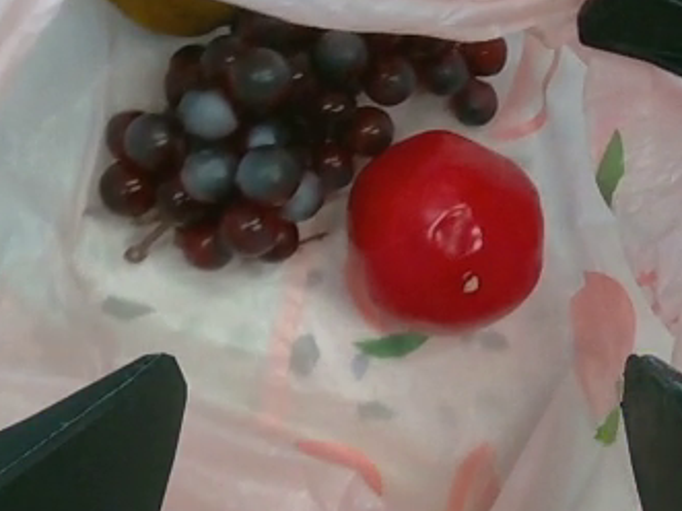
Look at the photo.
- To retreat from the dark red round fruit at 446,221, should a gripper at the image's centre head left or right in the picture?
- Left
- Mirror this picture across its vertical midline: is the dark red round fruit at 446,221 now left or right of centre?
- Left
